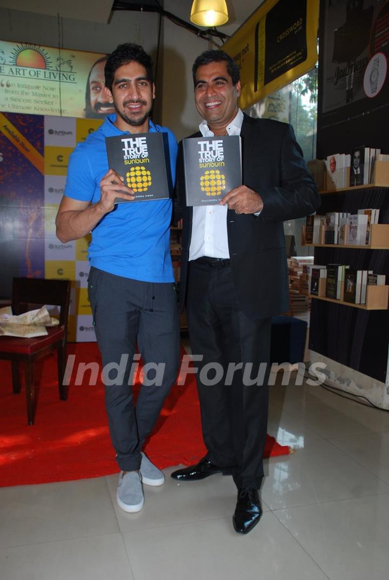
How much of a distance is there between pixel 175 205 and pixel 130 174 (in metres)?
0.40

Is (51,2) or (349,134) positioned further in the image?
(51,2)

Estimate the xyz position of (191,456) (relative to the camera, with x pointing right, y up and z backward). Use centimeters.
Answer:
(-2, -85, -245)

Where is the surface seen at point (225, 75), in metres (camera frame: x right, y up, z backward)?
(0.12, 0.83, -1.85)

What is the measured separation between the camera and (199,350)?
6.75ft

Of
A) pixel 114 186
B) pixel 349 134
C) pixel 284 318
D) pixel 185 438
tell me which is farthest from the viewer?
pixel 284 318

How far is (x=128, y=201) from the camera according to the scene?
1697 millimetres

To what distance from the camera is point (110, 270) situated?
1.86 meters

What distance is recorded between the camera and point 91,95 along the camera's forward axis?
18.4 ft

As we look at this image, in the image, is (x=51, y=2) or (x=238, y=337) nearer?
(x=238, y=337)

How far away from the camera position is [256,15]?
4617 millimetres

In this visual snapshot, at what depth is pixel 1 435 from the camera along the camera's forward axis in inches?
105

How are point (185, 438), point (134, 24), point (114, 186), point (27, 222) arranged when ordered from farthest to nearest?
point (134, 24)
point (27, 222)
point (185, 438)
point (114, 186)

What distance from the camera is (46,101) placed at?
18.2ft

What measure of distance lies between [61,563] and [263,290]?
1201 millimetres

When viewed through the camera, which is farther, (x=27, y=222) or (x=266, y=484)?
(x=27, y=222)

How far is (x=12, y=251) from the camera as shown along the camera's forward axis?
4.90 meters

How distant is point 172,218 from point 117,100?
0.51m

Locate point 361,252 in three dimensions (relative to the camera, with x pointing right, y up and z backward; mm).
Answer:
(1169, 265, -3342)

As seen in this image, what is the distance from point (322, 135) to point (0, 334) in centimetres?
277

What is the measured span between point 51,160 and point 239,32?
238 cm

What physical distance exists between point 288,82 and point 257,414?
322 cm

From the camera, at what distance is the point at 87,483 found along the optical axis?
2.19 m
